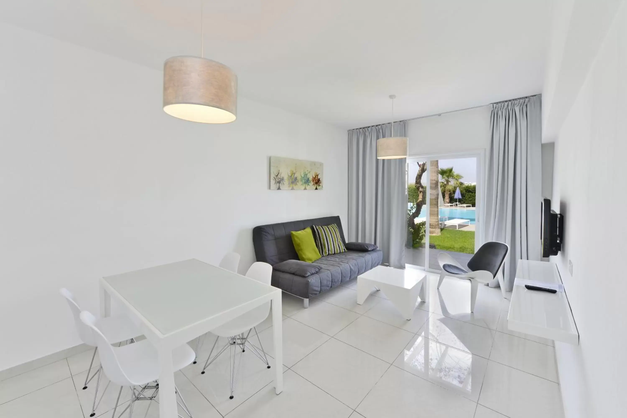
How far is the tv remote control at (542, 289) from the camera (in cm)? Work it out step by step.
Edges: (524, 286), (557, 291)
Physical size parallel to the image plane ≈ 26.0 cm
Size in pixels = √((557 - 524)² + (291 - 286)²) = 33 px
Focal length ≈ 260 px
Depth = focal length × physical size / size in pixels = 260 × 26.0 / 33 = 204.8 cm
